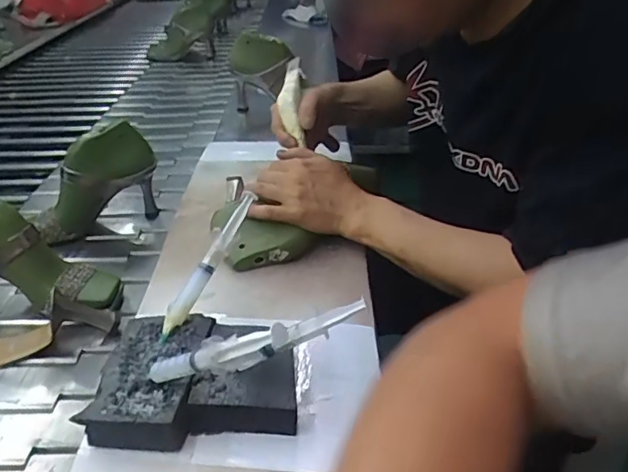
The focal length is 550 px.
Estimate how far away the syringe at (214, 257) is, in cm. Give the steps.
Edges: (252, 192), (159, 342)
Physical size ≈ 16.8 cm
Apparent size = sqrt((252 - 159)^2 + (342 - 192)^2) = 176 px
Depth = focal length * physical size / apparent size = 550 * 16.8 / 176 = 52.5 cm
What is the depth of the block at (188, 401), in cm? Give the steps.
Edges: (70, 418), (297, 405)
Physical size ≈ 19.7 cm
Apparent size = sqrt((297 - 70)^2 + (418 - 405)^2) = 227 px
Depth = focal length * physical size / apparent size = 550 * 19.7 / 227 = 47.7 cm
